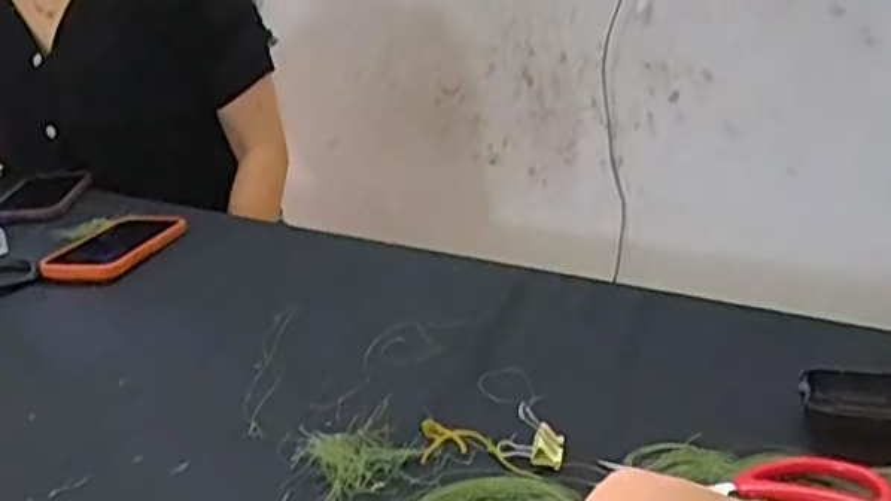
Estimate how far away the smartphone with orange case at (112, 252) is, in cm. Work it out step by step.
Edge pixels: (54, 281), (179, 216)
Actual span ≈ 13.2 cm
Apparent span = √((179 - 54)² + (281 - 216)²) = 141 px
Focal length ≈ 880 px
Distance from the camera = focal length × actual span / apparent span = 880 × 13.2 / 141 = 82.4 cm
